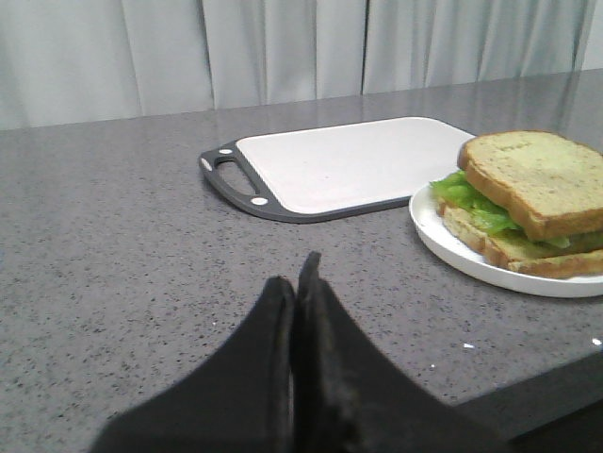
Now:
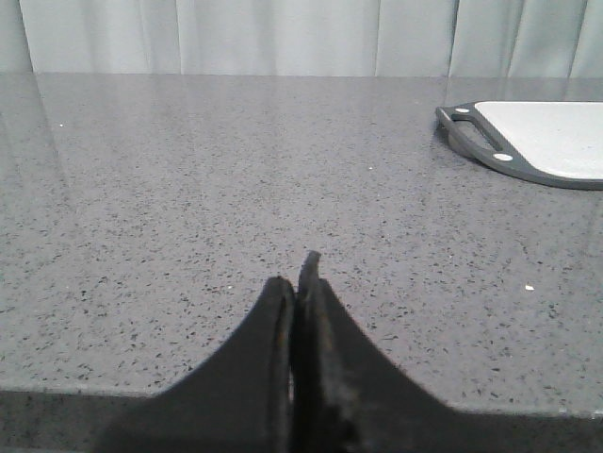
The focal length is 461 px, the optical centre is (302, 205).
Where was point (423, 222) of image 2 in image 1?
[191, 290]
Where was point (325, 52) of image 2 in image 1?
[82, 97]
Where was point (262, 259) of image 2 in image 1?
[19, 385]
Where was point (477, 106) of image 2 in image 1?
[238, 144]
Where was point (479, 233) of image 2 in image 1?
[240, 290]
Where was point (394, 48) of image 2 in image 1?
[156, 88]
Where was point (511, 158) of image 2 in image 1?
[266, 201]
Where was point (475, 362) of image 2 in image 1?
hidden
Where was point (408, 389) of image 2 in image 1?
on the gripper
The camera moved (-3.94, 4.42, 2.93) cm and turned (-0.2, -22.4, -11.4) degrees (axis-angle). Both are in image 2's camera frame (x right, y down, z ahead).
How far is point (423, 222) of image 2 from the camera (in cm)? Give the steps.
Same point in image 1: (191, 290)
Lens distortion: small
Corrected for the turn = (191, 290) rotated by (0.2, 22.4, 11.4) degrees = (359, 281)
Shift in x = 359 - 423 = -64 px
Pixels from centre = 359 - 302 = 57 px
Depth = (focal length × move right - pixels from centre × move ahead) / shift = (461 × (-3.94) - 57 × 2.93) / (-64) = (-1816.34 - 167.01) / (-64) = -1983.35 / (-64) = 31.0 cm
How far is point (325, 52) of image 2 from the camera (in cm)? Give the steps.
Same point in image 1: (82, 97)
Lens distortion: small
Corrected for the turn = (82, 97) rotated by (0.2, 22.4, 11.4) degrees = (299, 84)
Shift in y = 84 - 52 = 32 px
Pixels from centre = 84 - 205 = -121 px
Depth = (focal length × move down - pixels from centre × move ahead) / shift = (461 × 4.42 - (-121) × 2.93) / 32 = (2037.62 - (-354.53)) / 32 = 2392.15 / 32 = 74.8 cm
